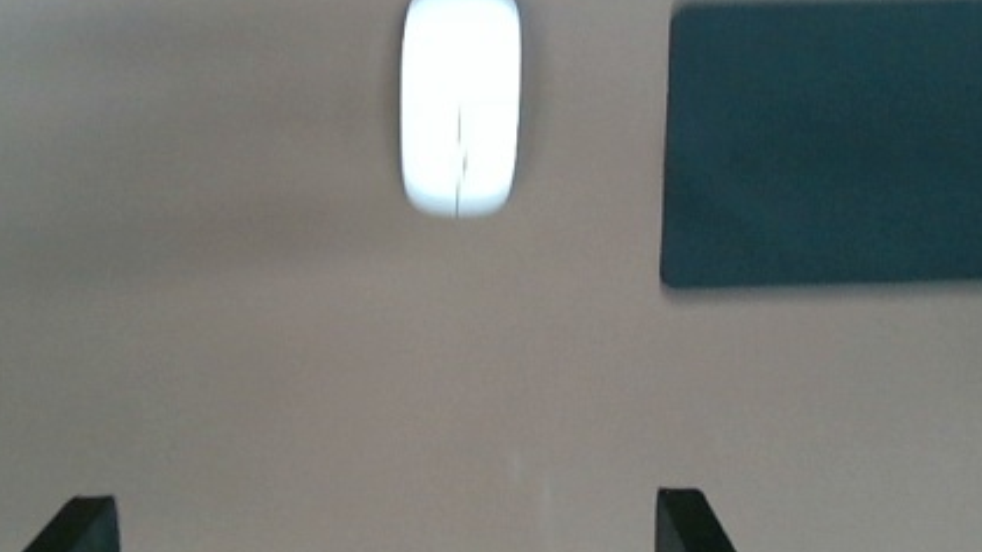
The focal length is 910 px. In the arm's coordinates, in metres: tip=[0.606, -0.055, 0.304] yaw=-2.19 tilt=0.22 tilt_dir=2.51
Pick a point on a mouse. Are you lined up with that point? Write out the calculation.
Mouse: pixel (461, 99)
Where the gripper would land: (428, 110)
Error right in the picture ≈ 0.017 m
Error up in the picture ≈ 0.004 m
Picture right, in the arm's axes = (cos(yaw), sin(yaw)) = (cos(-2.19), sin(-2.19)) = (-0.580, -0.814)
Picture up, in the arm's axes = (-sin(yaw), cos(yaw)) = (0.814, -0.580)
Move = error right * picture right + error up * picture up = 0.017 * (-0.580, -0.814) + 0.004 * (0.814, -0.580) = (-0.007, -0.016) m
Goal = tip + move = (0.606, -0.055) + (-0.007, -0.016) = (0.599, -0.071) m
Distance to move = sqrt((-0.007)^2 + (-0.016)^2) = 0.017 m
Lined up (within 0.02 m)? 0.017 < 0.02, so yes
